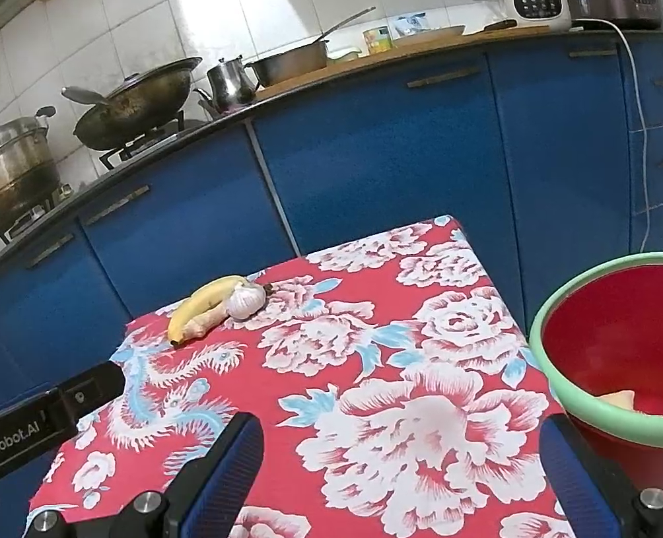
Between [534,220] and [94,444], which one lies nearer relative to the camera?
[94,444]

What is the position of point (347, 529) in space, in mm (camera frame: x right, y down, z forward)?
(4, 163, 219)

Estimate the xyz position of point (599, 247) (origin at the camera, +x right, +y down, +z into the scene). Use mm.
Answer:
(691, -73, 894)

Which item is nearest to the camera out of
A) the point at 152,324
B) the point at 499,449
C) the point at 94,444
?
the point at 499,449

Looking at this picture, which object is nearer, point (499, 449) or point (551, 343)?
point (499, 449)

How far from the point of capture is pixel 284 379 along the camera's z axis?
37.9 cm

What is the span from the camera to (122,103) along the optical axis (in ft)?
2.412

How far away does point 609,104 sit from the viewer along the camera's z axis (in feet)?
2.430

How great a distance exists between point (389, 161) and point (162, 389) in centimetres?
55.1

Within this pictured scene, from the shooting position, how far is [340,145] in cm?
71.9

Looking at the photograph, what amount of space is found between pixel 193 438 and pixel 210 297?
0.250 m

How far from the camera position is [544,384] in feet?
0.845

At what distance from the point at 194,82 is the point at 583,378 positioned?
1197mm

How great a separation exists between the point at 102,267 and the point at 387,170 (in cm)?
59.9

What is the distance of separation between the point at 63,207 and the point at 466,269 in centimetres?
72.8

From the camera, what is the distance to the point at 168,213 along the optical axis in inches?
28.36

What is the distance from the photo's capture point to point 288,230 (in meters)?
0.773

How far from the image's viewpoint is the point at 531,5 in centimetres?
73.4

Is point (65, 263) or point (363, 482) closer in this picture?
point (363, 482)

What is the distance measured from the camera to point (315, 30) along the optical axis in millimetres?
1060

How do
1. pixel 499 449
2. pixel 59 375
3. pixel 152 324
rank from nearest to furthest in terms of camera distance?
pixel 499 449 → pixel 152 324 → pixel 59 375

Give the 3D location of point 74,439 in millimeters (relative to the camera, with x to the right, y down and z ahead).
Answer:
(-346, 204, 417)

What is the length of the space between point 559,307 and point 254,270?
0.573 metres
